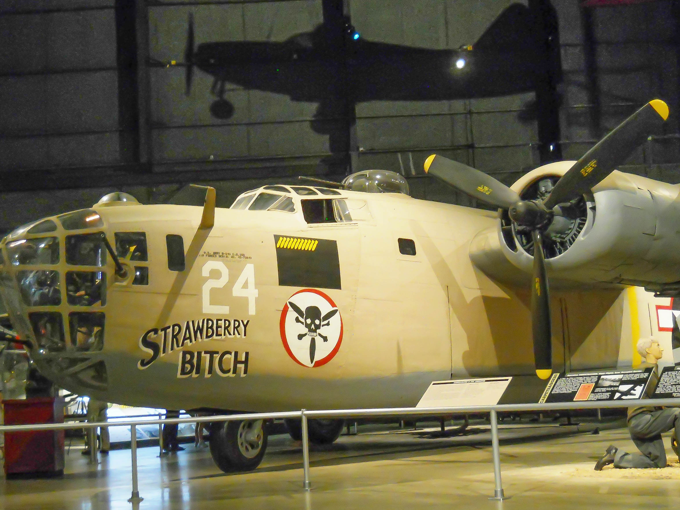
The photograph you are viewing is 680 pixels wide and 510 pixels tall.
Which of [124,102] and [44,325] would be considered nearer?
[44,325]

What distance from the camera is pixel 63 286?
8322 mm

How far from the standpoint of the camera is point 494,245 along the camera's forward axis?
11.1 metres

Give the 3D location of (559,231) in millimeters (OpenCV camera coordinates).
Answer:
(3144, -333, 10228)

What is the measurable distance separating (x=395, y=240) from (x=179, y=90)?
1402 centimetres

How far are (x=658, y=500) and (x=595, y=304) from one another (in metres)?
7.01

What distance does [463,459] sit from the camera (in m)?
9.92

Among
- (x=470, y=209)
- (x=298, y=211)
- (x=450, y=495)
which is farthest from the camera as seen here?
(x=470, y=209)

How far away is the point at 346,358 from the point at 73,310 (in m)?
3.62

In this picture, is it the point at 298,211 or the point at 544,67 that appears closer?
the point at 298,211

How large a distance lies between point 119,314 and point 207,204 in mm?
1727

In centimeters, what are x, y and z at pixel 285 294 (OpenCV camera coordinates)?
(-73, 53, 945)

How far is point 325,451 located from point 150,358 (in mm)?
4711

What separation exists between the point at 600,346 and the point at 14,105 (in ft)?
60.9

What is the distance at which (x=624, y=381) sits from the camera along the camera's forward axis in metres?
7.09

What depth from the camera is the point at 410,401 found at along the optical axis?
1052cm

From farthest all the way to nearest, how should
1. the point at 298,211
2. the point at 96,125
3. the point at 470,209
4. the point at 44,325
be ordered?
the point at 96,125 → the point at 470,209 → the point at 298,211 → the point at 44,325

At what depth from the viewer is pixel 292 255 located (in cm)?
963

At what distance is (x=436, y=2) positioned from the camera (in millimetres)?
23186

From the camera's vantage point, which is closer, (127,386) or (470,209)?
(127,386)

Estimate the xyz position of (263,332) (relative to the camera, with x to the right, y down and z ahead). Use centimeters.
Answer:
(-100, 101, 921)

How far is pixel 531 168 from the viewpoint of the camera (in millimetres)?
22559

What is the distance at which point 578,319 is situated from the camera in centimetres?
1236
